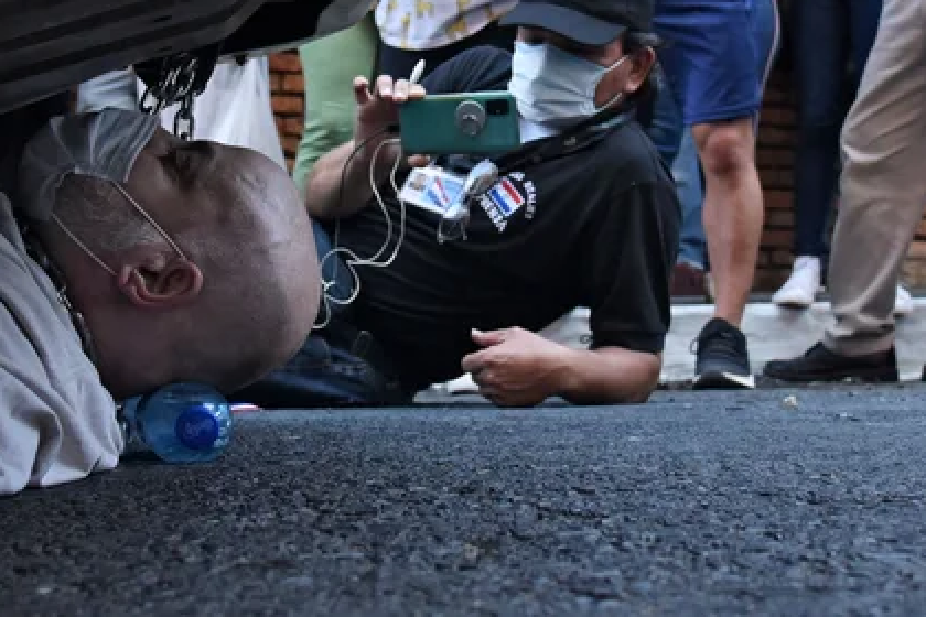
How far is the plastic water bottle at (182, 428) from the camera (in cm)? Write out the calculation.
Edge pixels: (121, 423), (233, 423)
True size ≈ 13.4 cm
Apparent size = 233 − 121 = 112 px
Focal length ≈ 1800 px
Depth = focal length × true size / apparent size = 1800 × 13.4 / 112 = 215.4 cm
